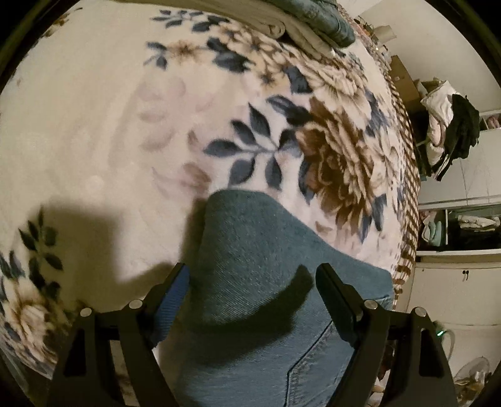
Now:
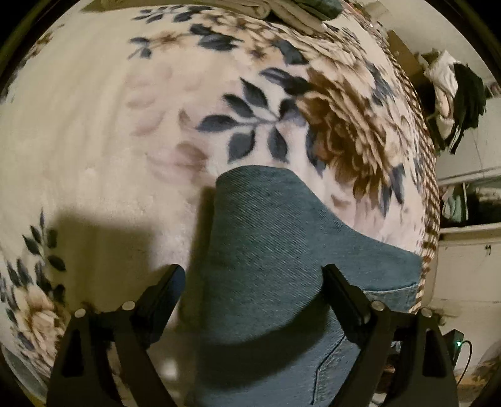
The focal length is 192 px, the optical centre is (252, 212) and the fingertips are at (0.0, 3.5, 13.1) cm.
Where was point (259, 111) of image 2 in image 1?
[261, 139]
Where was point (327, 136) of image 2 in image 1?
[319, 167]
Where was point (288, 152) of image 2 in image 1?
[282, 181]
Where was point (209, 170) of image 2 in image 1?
[211, 192]
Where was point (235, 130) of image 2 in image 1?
[237, 156]
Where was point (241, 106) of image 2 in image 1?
[246, 133]
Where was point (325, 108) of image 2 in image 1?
[321, 140]
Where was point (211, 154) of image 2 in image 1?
[214, 177]
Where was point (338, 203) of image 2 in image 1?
[321, 229]
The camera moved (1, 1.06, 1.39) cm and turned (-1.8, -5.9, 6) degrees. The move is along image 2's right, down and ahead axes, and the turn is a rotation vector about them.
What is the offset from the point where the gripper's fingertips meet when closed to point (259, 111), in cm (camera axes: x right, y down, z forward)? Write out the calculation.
Same point in image 1: (261, 139)
Lens distortion: too large to triangulate
Estimated depth ≈ 12.3 cm
Right of the camera ≈ 0.4 cm
Down from the camera ≈ -7.2 cm
From the fingertips = (right, down, depth) - fingertips = (0.4, -7.2, 12.3) - (0.0, 3.5, 13.1) = (0.4, -10.7, -0.8) cm
Would the fingertips close on that exact spot? no
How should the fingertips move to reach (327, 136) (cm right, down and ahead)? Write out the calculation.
Same point in image 1: (319, 167)
Lens distortion: too large to triangulate
Estimated depth ≈ 14.5 cm
Right of the camera ≈ 6.4 cm
Down from the camera ≈ -6.4 cm
From the fingertips = (right, down, depth) - fingertips = (6.4, -6.4, 14.5) - (0.0, 3.5, 13.1) = (6.4, -9.9, 1.4) cm
Would the fingertips close on that exact spot? no
